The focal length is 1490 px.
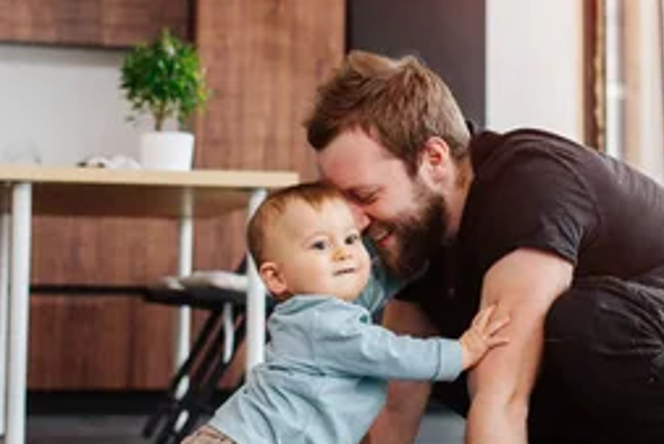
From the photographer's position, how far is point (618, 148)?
6751 millimetres

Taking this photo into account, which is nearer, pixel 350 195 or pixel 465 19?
pixel 350 195

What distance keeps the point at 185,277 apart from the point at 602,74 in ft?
9.57

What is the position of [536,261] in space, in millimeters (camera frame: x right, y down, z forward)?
(258, 50, 1859)

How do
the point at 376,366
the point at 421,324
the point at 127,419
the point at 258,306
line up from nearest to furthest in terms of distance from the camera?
1. the point at 376,366
2. the point at 421,324
3. the point at 258,306
4. the point at 127,419

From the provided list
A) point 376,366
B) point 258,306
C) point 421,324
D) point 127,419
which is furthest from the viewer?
point 127,419

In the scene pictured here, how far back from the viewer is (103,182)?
3.77 m

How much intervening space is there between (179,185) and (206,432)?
1945 millimetres

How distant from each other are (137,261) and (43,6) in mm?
1214

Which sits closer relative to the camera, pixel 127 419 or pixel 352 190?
pixel 352 190

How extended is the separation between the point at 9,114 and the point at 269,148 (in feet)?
4.24

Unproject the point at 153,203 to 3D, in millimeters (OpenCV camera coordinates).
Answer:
(-529, -55, 4452)

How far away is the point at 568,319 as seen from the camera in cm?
186

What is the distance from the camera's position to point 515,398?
182 cm

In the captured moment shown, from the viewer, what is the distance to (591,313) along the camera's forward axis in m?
1.87

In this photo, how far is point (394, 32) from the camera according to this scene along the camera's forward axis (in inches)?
261

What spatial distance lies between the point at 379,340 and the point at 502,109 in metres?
5.14

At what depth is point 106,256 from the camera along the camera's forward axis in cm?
640

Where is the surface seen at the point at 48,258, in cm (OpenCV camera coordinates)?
(-120, 15, 637)

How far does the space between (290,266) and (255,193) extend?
6.73 feet

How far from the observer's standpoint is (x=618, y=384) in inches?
74.8

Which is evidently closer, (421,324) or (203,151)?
(421,324)

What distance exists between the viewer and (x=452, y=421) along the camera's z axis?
5.96 meters
